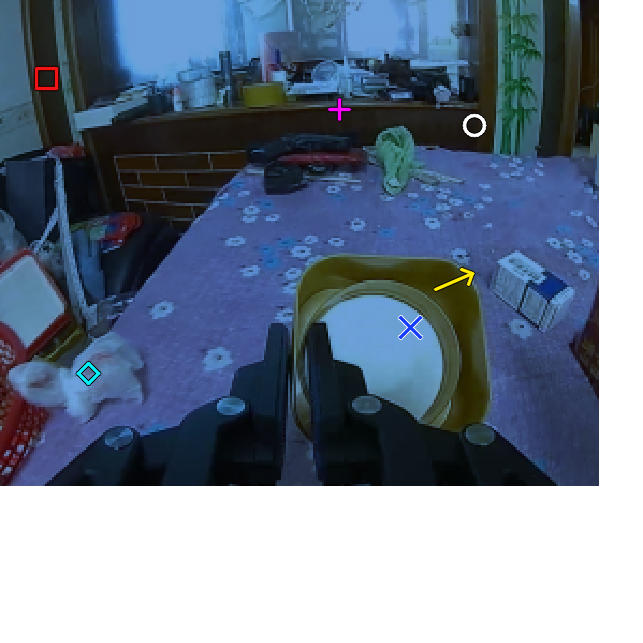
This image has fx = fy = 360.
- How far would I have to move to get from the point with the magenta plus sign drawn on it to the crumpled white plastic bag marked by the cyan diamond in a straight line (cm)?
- 76.3 centimeters.
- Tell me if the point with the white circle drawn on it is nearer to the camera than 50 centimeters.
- No.
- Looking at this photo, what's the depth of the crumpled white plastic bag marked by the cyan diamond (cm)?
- 19.8 centimeters.
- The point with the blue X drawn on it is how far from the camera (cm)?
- 12.2 centimeters.
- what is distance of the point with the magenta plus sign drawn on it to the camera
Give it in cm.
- 80.6 centimeters.
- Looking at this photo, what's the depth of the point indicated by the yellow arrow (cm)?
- 33.9 centimeters.
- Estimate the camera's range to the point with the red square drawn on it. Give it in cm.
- 103.1 centimeters.
